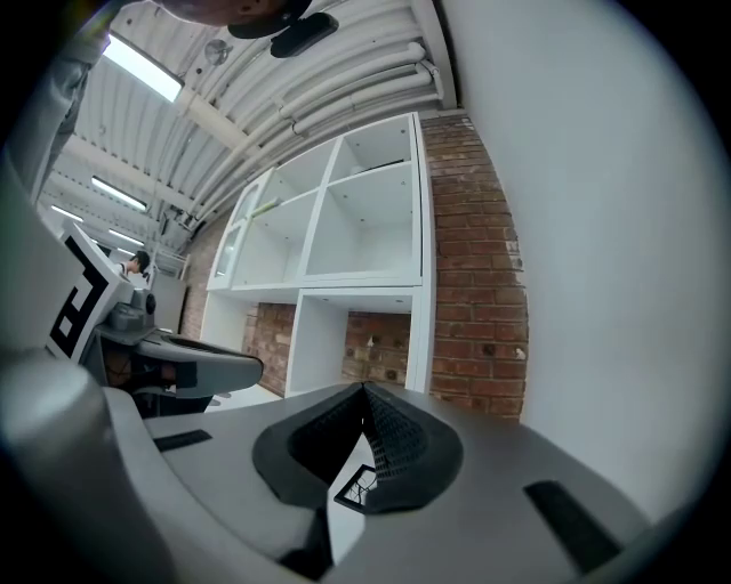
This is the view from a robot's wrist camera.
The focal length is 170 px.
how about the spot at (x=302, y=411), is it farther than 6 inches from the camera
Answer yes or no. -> no
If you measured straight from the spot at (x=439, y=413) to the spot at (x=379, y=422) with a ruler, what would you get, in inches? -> 1.5 inches
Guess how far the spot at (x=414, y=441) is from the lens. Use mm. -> 58 millimetres
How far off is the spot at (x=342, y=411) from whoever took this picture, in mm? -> 79 millimetres
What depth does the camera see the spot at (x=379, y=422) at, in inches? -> 3.3 inches
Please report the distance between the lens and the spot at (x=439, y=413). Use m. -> 0.062 metres
